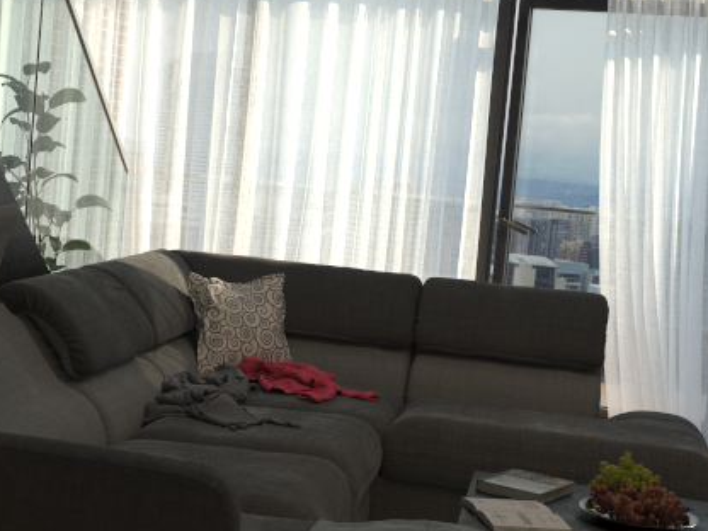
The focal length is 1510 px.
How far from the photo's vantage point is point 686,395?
6699 mm

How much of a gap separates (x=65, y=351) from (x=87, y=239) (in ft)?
4.09

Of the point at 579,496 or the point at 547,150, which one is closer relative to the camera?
the point at 579,496

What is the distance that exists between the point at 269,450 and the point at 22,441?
4.73 feet

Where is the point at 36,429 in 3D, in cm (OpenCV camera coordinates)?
(-77, 40, 361)

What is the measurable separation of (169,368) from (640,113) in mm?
2862

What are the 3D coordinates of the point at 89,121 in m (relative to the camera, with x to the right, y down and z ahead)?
(-0.91, -0.50, 5.13)

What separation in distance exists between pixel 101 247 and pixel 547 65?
2750mm

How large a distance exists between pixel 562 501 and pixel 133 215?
363 centimetres

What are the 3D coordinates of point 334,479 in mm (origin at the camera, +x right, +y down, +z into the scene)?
(-51, 533, 3798)

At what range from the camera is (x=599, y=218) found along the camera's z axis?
264 inches

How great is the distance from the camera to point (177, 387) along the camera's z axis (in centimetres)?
454

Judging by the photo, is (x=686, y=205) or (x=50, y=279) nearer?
(x=50, y=279)

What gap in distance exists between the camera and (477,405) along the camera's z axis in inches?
196

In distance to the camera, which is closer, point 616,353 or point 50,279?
point 50,279

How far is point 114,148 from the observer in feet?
17.9

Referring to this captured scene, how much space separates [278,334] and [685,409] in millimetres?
2260

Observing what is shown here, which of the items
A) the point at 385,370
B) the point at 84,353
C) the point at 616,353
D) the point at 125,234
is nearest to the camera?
the point at 84,353

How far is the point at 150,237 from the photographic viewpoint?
281 inches

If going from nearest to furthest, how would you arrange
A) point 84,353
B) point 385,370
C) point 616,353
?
point 84,353 → point 385,370 → point 616,353

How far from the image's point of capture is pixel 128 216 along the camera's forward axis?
7.13 m

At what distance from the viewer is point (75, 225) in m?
5.10

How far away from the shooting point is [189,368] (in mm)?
4955
